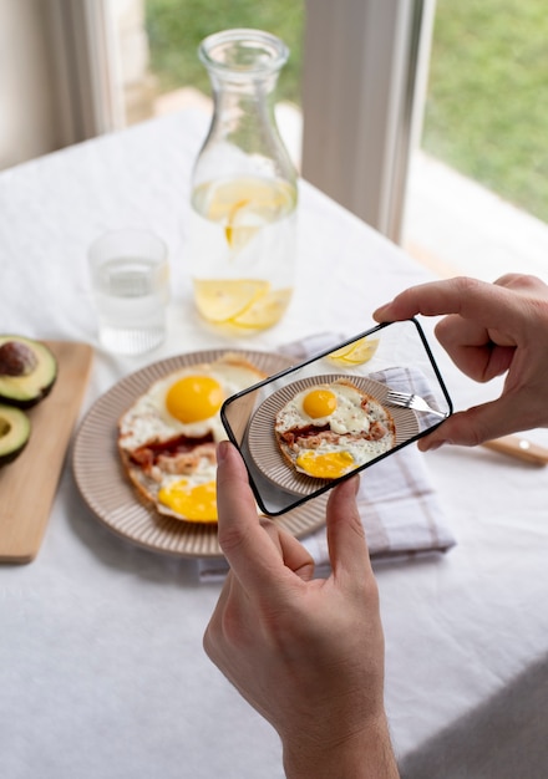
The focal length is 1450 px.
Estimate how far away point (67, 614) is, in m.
1.09
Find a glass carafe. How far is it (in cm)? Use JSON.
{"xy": [242, 189], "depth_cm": 131.6}
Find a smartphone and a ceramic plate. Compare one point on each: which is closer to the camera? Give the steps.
Smartphone: at (335, 413), depth ~ 101.6 cm
Ceramic plate: at (120, 489), depth ~ 116.3 cm
Comparison: 101.6 < 116.3
Closer to the camera: smartphone
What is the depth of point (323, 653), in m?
0.95
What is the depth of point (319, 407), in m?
1.02
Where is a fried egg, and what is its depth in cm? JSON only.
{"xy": [181, 436], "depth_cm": 118.5}
